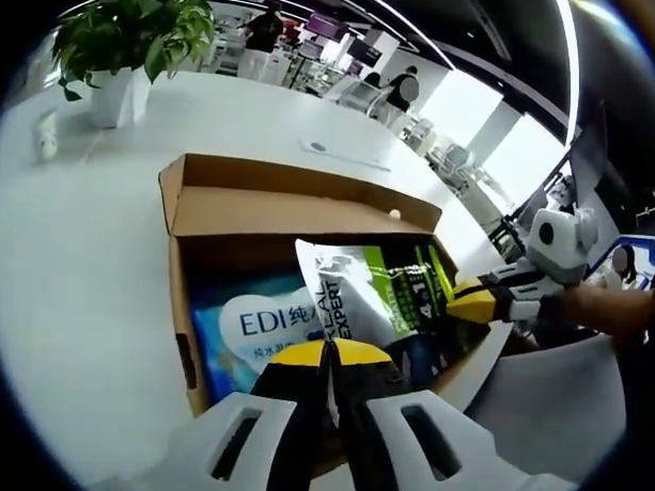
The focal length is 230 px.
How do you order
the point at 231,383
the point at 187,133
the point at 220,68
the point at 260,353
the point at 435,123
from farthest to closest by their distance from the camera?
the point at 435,123 → the point at 220,68 → the point at 187,133 → the point at 260,353 → the point at 231,383

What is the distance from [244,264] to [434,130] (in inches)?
204.08

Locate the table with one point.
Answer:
(78, 264)

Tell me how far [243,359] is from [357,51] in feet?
13.545

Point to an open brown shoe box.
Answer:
[292, 210]

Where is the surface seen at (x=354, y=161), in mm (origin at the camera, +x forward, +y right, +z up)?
(545, 68, 213)

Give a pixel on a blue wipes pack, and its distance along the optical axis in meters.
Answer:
(254, 322), 0.164 meters

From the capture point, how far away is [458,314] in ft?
0.572

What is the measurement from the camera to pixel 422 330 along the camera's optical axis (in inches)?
6.58

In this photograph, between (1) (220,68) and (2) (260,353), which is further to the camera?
(1) (220,68)

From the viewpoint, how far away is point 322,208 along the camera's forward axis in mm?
264

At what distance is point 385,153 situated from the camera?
0.735m

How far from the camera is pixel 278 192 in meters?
0.298

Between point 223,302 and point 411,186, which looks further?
point 411,186

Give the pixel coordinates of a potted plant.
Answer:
(126,40)

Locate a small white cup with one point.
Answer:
[46, 136]

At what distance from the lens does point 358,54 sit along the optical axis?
8.857 feet

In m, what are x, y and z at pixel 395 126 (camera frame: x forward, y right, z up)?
(3.531, 1.228, 2.141)

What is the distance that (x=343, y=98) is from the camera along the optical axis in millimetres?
2607

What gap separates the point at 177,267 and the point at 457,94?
6210 millimetres

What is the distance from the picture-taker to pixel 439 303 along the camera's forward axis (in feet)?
0.606

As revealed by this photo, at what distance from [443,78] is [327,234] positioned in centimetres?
648.9
